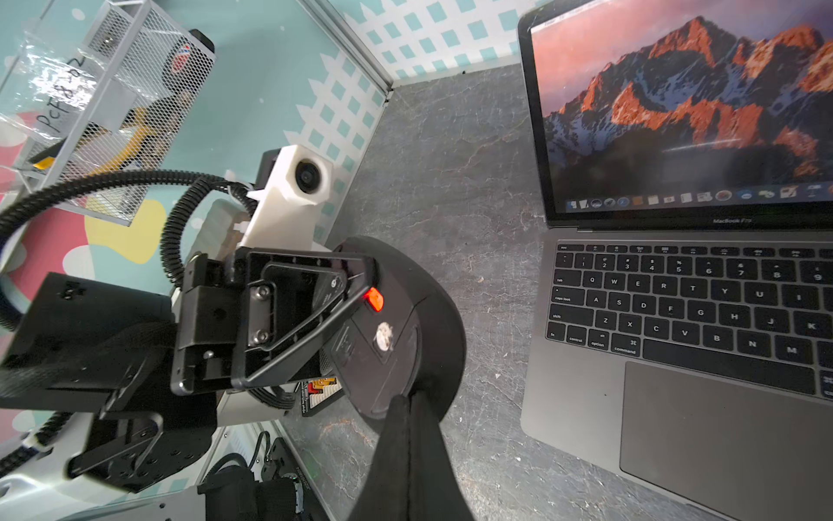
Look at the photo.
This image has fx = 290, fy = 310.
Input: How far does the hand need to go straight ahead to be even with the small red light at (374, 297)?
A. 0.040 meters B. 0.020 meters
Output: A
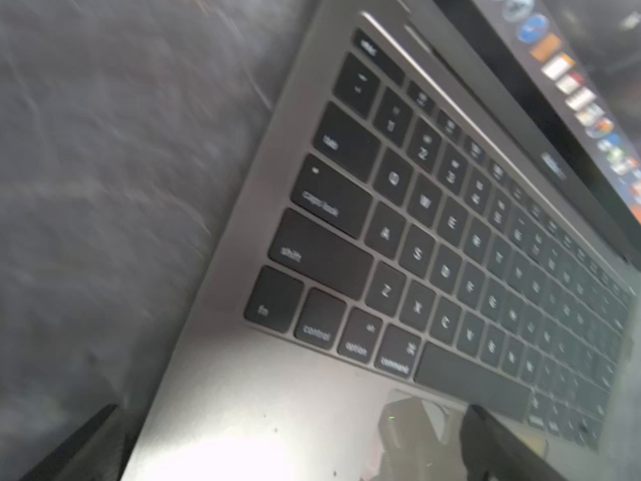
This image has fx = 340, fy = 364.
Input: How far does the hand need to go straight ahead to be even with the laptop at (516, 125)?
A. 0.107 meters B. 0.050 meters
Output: A
